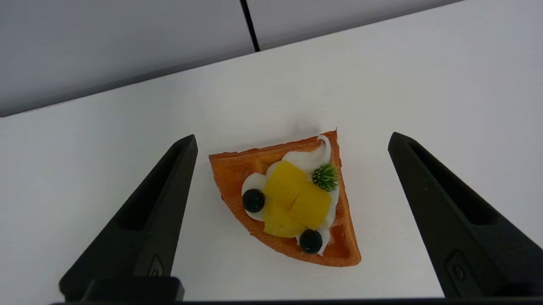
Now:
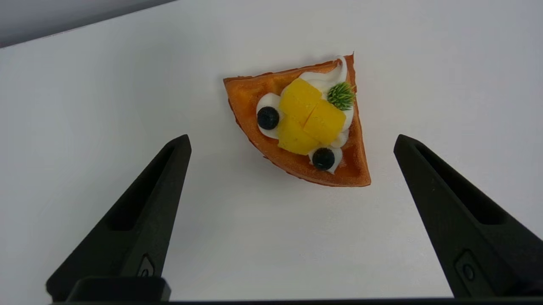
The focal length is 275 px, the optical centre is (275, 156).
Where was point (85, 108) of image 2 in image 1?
[68, 182]
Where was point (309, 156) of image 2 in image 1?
[296, 238]
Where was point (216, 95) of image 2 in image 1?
[203, 168]
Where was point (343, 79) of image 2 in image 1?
[327, 160]
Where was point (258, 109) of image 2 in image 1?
[243, 190]
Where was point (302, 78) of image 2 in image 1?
[286, 159]
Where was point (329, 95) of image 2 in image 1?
[314, 178]
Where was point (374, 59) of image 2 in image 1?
[357, 132]
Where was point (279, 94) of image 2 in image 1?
[264, 173]
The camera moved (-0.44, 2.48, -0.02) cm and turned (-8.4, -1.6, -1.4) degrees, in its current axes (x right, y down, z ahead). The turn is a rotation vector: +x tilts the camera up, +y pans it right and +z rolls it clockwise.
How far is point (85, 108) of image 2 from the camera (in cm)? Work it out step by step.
Same point in image 1: (68, 182)
Lens distortion: small
With the camera's turn undone = (68, 182) rotated by (8.4, 1.6, 1.4) degrees = (80, 137)
Parallax in y = 137 − 108 = 29 px
Pixels from centre = 137 − 156 = -19 px
Depth = (focal length × move down − pixels from centre × move ahead) ÷ parallax = (275 × 2.48 − (-19) × (-0.02)) ÷ 29 = (682 − 0.38) ÷ 29 = 681.62 ÷ 29 = 23.5 cm
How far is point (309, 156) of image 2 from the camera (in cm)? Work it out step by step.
Same point in image 1: (296, 238)
Lens distortion: small
With the camera's turn undone = (296, 238) rotated by (8.4, 1.6, 1.4) degrees = (301, 196)
Parallax in y = 196 − 156 = 40 px
Pixels from centre = 196 − 156 = 40 px
Depth = (focal length × move down − pixels from centre × move ahead) ÷ parallax = (275 × 2.48 − 40 × (-0.02)) ÷ 40 = (682 − (-0.8)) ÷ 40 = 682.8 ÷ 40 = 17.1 cm
